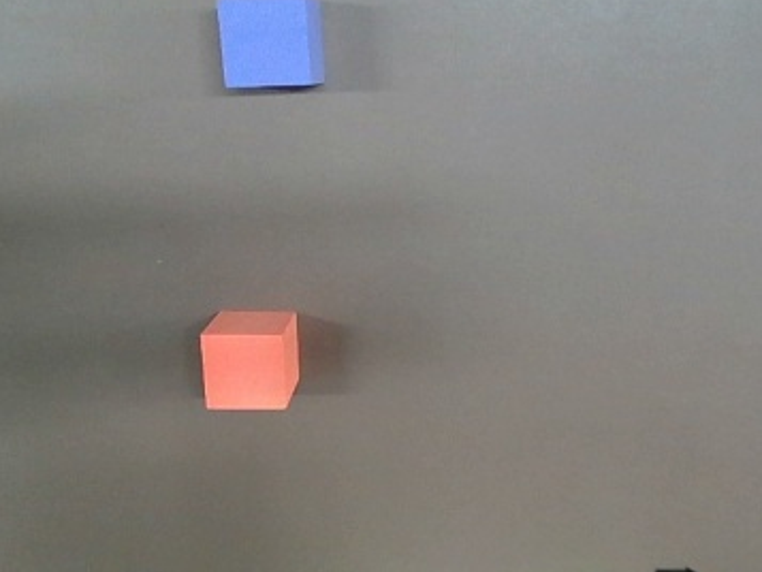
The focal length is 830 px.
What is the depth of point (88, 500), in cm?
71.7
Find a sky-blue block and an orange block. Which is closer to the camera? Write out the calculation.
Sky-blue block: at (270, 30), depth ≈ 55.7 cm
Orange block: at (250, 346), depth ≈ 62.1 cm
Comparison: 55.7 < 62.1
Closer: sky-blue block
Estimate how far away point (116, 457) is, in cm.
70.6
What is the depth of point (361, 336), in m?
0.68
